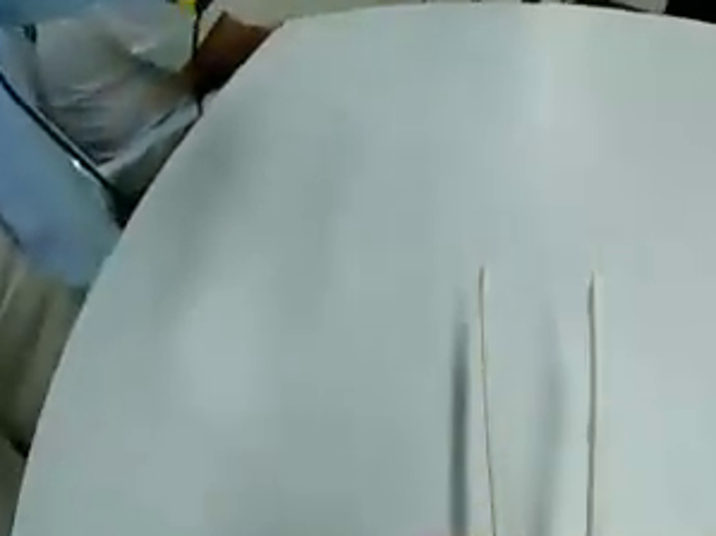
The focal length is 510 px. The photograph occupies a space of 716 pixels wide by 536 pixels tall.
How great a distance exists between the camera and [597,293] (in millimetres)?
221

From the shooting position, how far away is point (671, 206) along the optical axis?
254 mm

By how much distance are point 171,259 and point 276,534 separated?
0.614 feet

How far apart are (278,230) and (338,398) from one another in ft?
0.40

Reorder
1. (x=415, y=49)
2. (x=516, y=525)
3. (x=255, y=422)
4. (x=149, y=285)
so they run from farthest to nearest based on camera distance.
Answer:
(x=415, y=49), (x=149, y=285), (x=255, y=422), (x=516, y=525)

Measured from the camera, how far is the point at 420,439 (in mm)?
194

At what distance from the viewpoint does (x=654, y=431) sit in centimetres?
16.9

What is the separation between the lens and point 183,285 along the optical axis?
0.947 feet

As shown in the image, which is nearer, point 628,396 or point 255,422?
point 628,396

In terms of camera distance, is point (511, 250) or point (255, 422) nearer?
point (255, 422)

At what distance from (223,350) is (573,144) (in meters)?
0.25

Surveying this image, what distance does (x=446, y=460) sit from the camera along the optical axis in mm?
185

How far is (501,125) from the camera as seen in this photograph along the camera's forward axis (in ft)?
1.10

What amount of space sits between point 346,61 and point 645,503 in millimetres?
438

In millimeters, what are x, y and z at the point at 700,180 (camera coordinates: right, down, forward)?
(212, -62, 265)

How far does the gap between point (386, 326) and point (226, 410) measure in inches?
3.40

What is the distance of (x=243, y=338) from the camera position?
0.25m

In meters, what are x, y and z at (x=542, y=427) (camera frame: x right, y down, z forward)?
(0.072, 0.064, 0.185)

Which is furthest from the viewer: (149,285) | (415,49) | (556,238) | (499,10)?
(499,10)

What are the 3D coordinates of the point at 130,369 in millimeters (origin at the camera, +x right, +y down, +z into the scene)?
(-130, 49, 256)

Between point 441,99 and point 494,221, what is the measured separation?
14.9 centimetres

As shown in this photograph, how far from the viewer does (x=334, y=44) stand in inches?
19.63
